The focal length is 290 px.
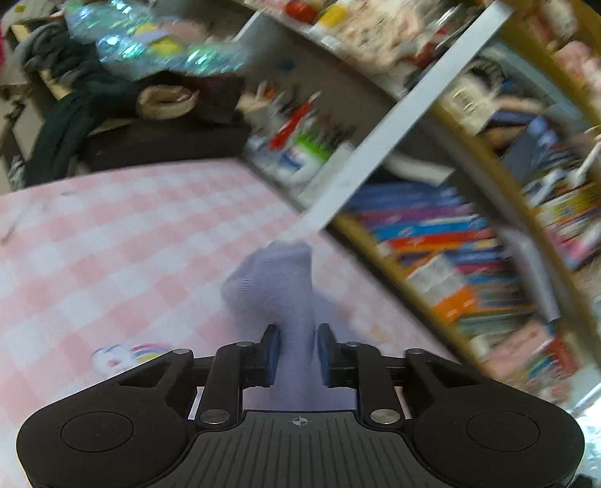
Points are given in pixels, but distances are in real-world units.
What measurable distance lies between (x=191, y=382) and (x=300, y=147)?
1.803 feet

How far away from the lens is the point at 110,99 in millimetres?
274

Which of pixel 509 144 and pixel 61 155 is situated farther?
pixel 509 144

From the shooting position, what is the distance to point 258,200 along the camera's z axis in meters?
0.46

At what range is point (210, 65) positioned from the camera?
13.76 inches

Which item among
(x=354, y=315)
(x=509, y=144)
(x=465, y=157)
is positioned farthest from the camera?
(x=465, y=157)

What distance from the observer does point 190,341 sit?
0.20 meters

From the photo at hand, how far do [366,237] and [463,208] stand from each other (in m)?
0.22

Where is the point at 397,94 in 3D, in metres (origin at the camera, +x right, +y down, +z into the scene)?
(0.185, -0.289, 0.483)

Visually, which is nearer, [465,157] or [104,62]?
[104,62]

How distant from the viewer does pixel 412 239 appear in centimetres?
57.3

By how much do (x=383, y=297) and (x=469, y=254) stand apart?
0.23m

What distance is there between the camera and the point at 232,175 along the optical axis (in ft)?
1.56

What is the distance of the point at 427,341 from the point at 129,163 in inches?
22.56

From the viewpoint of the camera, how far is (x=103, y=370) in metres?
0.13

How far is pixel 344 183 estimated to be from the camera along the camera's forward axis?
50.1 centimetres

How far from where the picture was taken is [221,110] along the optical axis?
1.432ft

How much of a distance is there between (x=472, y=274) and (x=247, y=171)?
514 mm

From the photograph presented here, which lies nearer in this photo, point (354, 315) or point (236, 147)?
point (354, 315)

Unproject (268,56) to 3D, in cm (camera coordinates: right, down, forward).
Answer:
(-8.6, -51.7, 67.2)

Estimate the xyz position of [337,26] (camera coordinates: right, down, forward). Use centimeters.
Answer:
(7.0, -41.5, 43.6)

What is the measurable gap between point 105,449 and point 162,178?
0.34 meters

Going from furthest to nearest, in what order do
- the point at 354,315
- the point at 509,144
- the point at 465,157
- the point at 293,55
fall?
1. the point at 293,55
2. the point at 465,157
3. the point at 509,144
4. the point at 354,315
